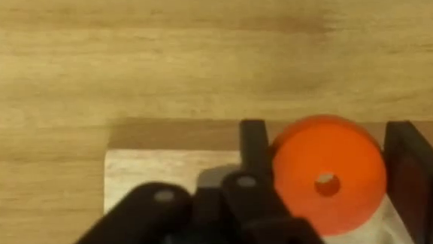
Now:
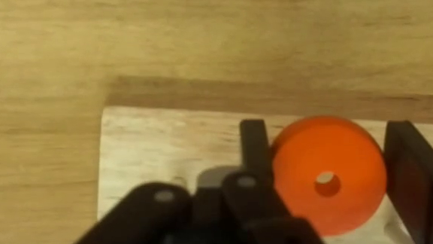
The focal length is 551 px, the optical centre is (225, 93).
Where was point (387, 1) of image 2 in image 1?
[411, 30]
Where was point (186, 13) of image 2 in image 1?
[220, 45]
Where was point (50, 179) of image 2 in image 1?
[94, 203]
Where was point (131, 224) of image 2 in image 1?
on the gripper
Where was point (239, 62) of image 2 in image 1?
[271, 90]
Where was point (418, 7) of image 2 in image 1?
out of view
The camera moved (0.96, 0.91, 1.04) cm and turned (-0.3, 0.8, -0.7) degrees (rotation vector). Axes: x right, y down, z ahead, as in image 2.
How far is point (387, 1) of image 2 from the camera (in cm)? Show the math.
In image 1: (411, 30)
Lens distortion: small
Without the rotation = (411, 30) rotated by (0.3, -0.8, 0.7) degrees = (403, 30)
Parallax in y = 30 - 1 = 29 px
Pixels from centre = 30 - 93 = -63 px
Depth = (focal length × move down - pixels from centre × move ahead) / parallax = (551 × 0.91 - (-63) × 1.04) / 29 = (501.41 - (-65.52)) / 29 = 566.93 / 29 = 19.5 cm
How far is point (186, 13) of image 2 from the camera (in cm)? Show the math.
In image 1: (220, 45)
Lens distortion: small
Without the rotation = (220, 45) rotated by (0.3, -0.8, 0.7) degrees = (213, 42)
Parallax in y = 42 - 13 = 29 px
Pixels from centre = 42 - 93 = -51 px
Depth = (focal length × move down - pixels from centre × move ahead) / parallax = (551 × 0.91 - (-51) × 1.04) / 29 = (501.41 - (-53.04)) / 29 = 554.45 / 29 = 19.1 cm
